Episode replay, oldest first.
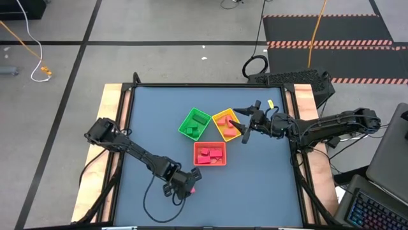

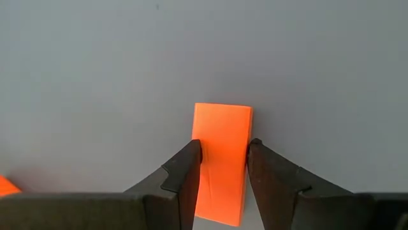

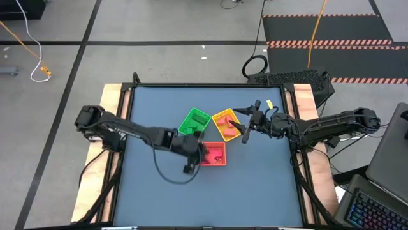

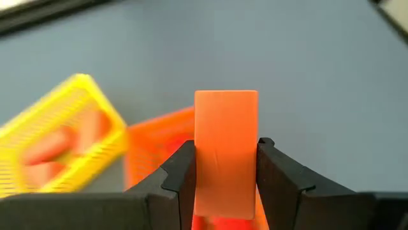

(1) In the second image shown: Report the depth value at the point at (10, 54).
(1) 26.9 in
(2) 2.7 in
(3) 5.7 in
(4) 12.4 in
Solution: (3)
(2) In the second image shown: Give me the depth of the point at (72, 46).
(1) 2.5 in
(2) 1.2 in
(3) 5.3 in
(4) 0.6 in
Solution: (3)
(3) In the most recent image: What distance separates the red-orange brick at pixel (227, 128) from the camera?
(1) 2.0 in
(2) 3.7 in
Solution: (2)
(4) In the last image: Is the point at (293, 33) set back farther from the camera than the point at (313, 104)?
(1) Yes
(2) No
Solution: (1)
